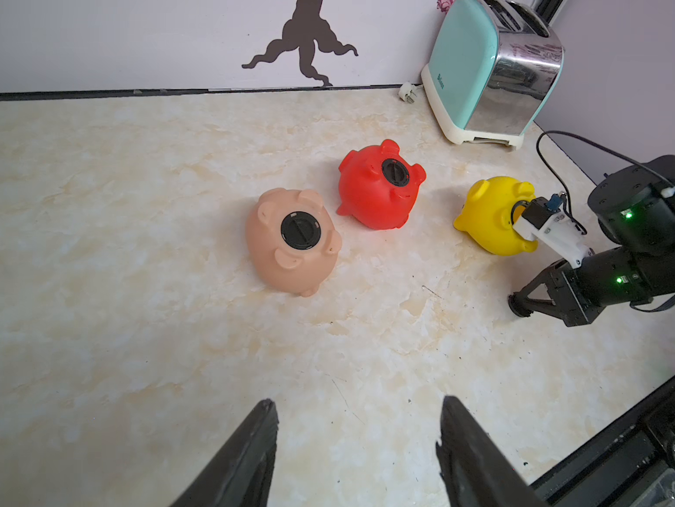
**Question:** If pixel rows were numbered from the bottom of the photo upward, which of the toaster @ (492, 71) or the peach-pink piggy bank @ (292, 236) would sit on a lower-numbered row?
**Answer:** the peach-pink piggy bank

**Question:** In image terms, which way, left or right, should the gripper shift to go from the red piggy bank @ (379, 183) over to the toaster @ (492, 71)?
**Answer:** right

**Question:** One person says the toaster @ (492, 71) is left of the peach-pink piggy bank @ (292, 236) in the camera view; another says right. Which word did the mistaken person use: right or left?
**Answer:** left

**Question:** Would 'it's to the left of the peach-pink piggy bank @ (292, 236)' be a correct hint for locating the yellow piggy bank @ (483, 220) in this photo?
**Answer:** no

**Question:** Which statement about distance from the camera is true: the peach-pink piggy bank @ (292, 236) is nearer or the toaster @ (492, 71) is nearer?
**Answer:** the peach-pink piggy bank is nearer

